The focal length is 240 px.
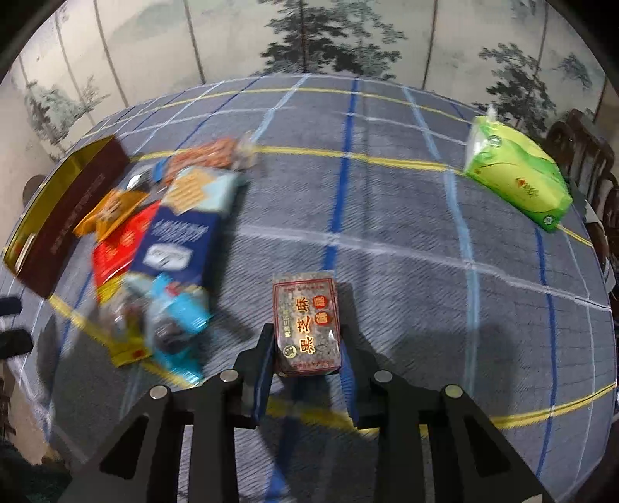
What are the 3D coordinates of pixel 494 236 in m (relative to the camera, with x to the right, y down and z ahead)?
(0.165, -0.028, 0.157)

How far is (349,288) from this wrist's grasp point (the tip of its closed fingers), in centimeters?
3.7

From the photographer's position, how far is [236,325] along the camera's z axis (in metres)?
0.132

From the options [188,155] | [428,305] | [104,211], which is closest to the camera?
[428,305]

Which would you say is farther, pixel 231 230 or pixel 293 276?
pixel 231 230

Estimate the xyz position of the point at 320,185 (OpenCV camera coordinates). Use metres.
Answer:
(0.013, -0.067, 0.188)

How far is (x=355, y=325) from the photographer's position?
0.129m

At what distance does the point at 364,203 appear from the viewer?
0.576ft

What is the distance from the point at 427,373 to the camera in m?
0.112

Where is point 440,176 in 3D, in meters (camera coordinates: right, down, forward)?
(0.130, -0.087, 0.188)

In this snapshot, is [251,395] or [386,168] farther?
[386,168]

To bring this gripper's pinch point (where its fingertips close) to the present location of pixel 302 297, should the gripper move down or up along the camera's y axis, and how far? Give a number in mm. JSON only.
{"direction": "up", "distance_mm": 22}

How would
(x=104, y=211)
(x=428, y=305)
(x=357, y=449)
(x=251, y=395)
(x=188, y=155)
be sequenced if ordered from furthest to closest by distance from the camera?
1. (x=188, y=155)
2. (x=104, y=211)
3. (x=428, y=305)
4. (x=357, y=449)
5. (x=251, y=395)

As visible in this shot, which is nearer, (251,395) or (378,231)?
(251,395)

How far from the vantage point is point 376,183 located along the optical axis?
188 millimetres

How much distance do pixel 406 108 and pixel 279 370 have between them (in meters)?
0.390

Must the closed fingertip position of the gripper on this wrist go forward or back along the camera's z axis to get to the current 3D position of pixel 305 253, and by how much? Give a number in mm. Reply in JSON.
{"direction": "forward", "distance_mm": 26}

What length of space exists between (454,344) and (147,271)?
0.191 meters

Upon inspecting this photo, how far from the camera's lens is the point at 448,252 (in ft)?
0.491

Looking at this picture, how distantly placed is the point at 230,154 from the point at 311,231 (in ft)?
0.360

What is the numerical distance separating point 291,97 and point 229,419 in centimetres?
40.2

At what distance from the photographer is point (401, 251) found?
0.152m

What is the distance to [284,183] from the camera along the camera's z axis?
0.191 metres

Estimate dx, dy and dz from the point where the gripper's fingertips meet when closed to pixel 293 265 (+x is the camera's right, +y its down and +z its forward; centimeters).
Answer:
(-0.9, -3.8, 2.2)

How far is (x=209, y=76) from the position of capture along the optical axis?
2.474 feet

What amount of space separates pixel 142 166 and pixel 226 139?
13.7cm

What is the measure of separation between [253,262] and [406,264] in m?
0.101
